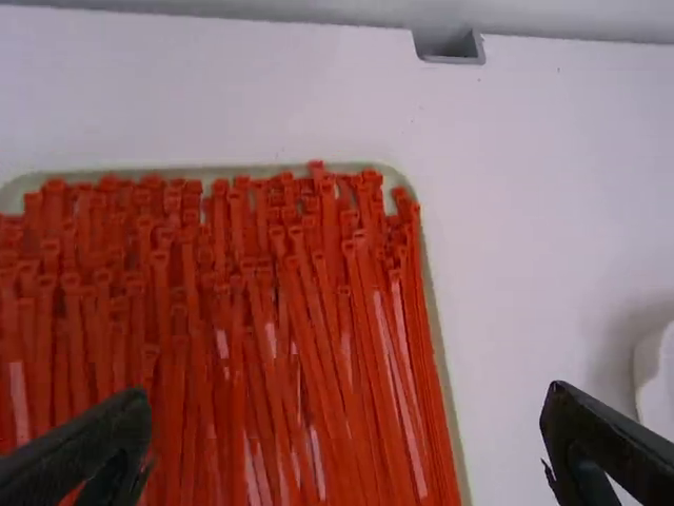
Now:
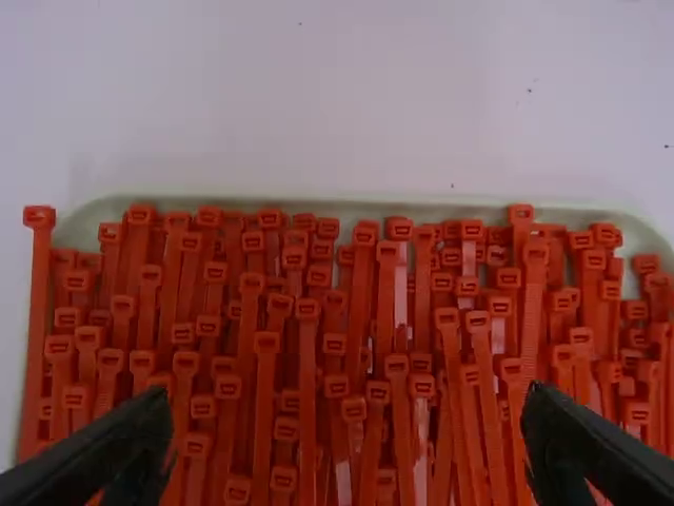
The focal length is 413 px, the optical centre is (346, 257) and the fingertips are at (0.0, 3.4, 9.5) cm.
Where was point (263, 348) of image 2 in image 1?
[157, 261]
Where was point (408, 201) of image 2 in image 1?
[246, 165]
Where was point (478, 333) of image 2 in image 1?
[296, 239]
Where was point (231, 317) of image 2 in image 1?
[131, 246]
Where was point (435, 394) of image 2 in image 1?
[274, 278]
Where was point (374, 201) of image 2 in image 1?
[224, 167]
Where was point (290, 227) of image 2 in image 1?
[168, 186]
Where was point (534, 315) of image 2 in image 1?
[330, 225]
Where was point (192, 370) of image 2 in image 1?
[108, 281]
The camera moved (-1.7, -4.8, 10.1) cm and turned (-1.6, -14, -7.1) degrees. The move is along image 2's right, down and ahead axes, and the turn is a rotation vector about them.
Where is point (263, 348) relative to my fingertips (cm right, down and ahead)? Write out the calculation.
In image 1: (157, 261)
Lens distortion: small
With the camera's turn undone = (157, 261) rotated by (1.6, 14, 7.1) degrees = (270, 234)
Parallax in y = 234 - 348 = -114 px
Pixels from centre = 234 - 257 = -23 px
Depth = (focal length * move down - pixels from centre * move ahead) / parallax = (413 * (-4.8) - (-23) * 10.1) / (-114) = (-1982.4 - (-232.3)) / (-114) = -1750.1 / (-114) = 15.4 cm
Right of the camera = (x - centre x) * depth / focal length = (263 - 346) * 15.4 / 413 = -3.1 cm
Down from the camera = (y - centre y) * depth / focal length = (348 - 257) * 15.4 / 413 = 3.4 cm
From the fingertips = (right, down, depth) - fingertips = (-3.1, 3.4, 15.4) - (0.0, 3.4, 9.5) = (-3.1, 0.0, 5.9) cm
Would the fingertips close on that exact spot? no
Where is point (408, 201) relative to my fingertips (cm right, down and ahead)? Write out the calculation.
In image 1: (246, 165)
Lens distortion: small
With the camera's turn undone = (246, 165) rotated by (1.6, 14, 7.1) degrees = (361, 150)
Parallax in y = 150 - 201 = -51 px
Pixels from centre = 150 - 257 = -107 px
Depth = (focal length * move down - pixels from centre * move ahead) / parallax = (413 * (-4.8) - (-107) * 10.1) / (-51) = (-1982.4 - (-1080.7)) / (-51) = -901.7 / (-51) = 17.7 cm
Right of the camera = (x - centre x) * depth / focal length = (408 - 346) * 17.7 / 413 = 2.7 cm
Down from the camera = (y - centre y) * depth / focal length = (201 - 257) * 17.7 / 413 = -2.4 cm
From the fingertips = (right, down, depth) - fingertips = (2.7, -2.4, 17.7) - (0.0, 3.4, 9.5) = (2.7, -5.8, 8.2) cm
Would the fingertips close on that exact spot? no
